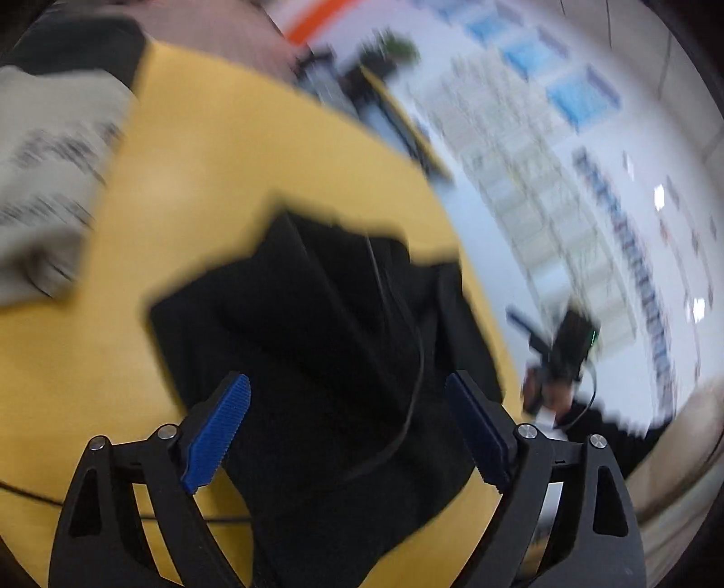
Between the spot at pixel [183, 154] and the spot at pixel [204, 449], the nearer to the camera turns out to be the spot at pixel [204, 449].
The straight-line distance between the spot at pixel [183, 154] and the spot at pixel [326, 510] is 33.3 cm.
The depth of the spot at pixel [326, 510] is 15.9 cm.
